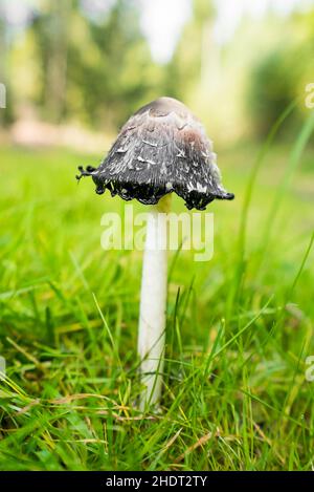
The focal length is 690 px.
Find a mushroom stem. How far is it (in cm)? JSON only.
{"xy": [154, 302], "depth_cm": 35.3}
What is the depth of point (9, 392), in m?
0.32
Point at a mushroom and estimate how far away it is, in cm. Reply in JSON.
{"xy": [152, 182], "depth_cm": 30.9}
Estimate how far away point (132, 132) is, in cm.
32.4
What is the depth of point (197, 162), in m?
0.32
